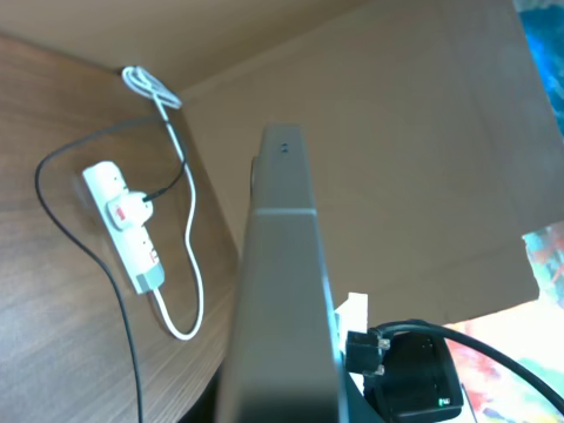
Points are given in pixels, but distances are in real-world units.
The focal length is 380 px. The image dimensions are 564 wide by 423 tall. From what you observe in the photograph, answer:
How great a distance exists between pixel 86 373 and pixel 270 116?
64.3 centimetres

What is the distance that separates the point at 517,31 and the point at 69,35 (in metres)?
0.83

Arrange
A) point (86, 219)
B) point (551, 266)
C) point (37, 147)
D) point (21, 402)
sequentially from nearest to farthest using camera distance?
point (21, 402), point (37, 147), point (86, 219), point (551, 266)

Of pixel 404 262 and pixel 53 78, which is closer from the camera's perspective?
pixel 53 78

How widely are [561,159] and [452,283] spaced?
1.136ft

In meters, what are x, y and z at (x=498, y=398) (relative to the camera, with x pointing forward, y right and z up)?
(2.253, 1.296, -1.121)

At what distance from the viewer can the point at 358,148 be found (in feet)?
2.83

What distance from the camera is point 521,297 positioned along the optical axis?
862 mm

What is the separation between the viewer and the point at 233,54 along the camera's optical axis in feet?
2.75

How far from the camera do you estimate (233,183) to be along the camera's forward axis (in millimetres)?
942

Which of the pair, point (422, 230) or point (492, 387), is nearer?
point (422, 230)

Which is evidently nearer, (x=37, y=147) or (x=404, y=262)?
(x=37, y=147)

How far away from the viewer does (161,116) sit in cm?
83.3

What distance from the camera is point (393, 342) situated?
27.5 centimetres

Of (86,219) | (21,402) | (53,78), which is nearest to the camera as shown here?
(21,402)

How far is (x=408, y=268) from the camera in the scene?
888 millimetres

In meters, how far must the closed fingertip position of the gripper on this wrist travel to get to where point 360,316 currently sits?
0.10

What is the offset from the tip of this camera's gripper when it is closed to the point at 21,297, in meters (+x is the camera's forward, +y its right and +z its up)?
(0.300, -0.271, -0.057)

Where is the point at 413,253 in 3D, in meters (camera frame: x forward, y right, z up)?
(0.881, 0.303, -0.096)

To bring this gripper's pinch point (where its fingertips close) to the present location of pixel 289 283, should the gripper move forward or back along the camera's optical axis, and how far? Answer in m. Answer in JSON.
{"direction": "back", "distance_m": 0.018}

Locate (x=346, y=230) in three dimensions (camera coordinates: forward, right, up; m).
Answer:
(0.899, 0.151, -0.046)

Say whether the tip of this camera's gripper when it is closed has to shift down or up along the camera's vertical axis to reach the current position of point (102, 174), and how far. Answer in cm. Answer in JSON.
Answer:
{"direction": "up", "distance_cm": 8.7}

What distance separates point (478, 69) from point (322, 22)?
0.35 meters

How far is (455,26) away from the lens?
78.6 centimetres

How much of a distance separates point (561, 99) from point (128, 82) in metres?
2.20

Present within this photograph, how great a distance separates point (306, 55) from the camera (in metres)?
0.85

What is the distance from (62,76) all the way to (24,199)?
0.781ft
